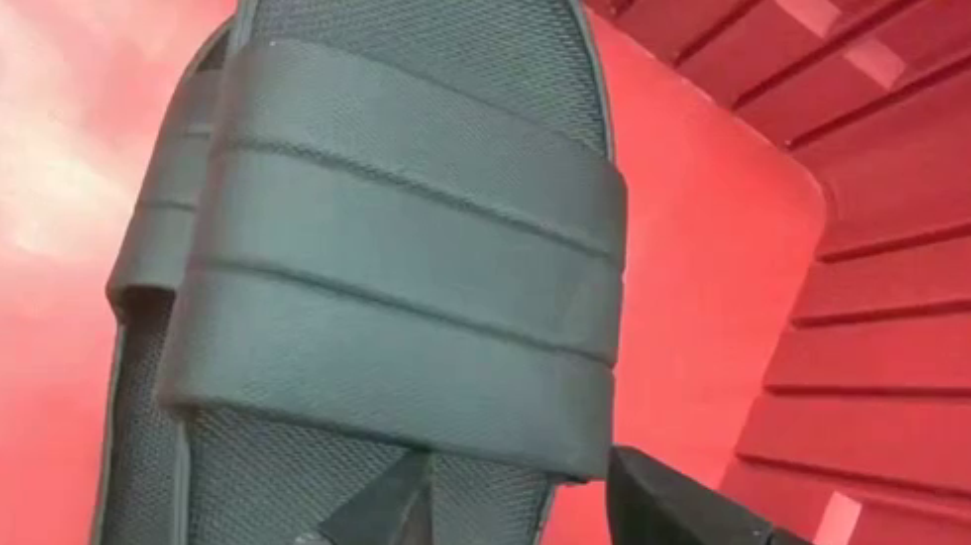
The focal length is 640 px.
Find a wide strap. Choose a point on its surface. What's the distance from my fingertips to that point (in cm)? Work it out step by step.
Where the fingertips would meet: at (519, 466), depth: about 10.9 cm
Wide strap: at (401, 302), depth: about 9.8 cm
Forward = object depth - fingertip depth = 9.8 - 10.9 = -1.1 cm
Right of the fingertips: about -1.9 cm
Down from the fingertips: about -2.7 cm
Total distance = sqrt(forward^2 + right^2 + down^2) = sqrt((-1.1)^2 + (-1.9)^2 + (-2.7)^2) = 3.5 cm
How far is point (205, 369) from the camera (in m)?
0.090
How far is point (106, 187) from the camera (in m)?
0.207
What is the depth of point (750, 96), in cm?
25.6
